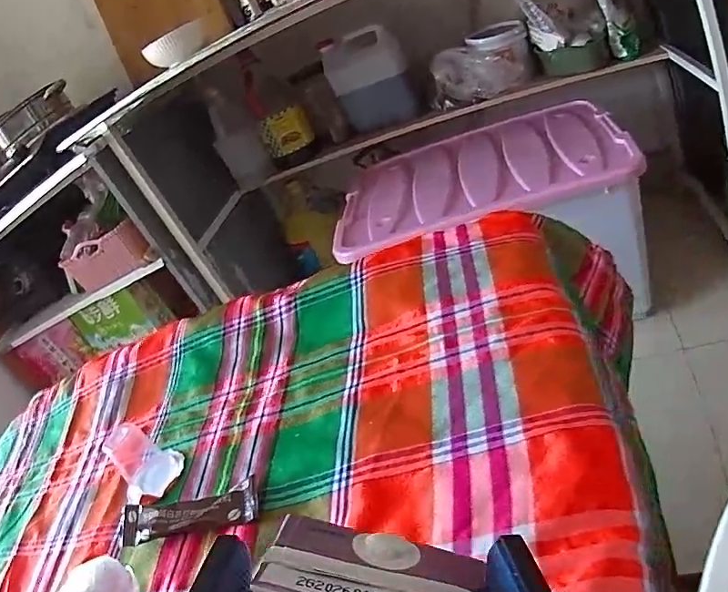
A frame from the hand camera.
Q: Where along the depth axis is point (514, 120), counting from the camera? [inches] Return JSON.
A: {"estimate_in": 42.8}
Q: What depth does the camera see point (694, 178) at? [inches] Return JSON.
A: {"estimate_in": 43.8}
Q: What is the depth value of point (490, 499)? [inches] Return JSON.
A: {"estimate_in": 8.4}
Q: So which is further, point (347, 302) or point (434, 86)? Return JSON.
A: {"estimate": "point (434, 86)"}
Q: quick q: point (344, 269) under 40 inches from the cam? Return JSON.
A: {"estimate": true}
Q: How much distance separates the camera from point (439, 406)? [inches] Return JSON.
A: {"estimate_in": 10.7}
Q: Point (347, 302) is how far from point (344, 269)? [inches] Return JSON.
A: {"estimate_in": 1.4}
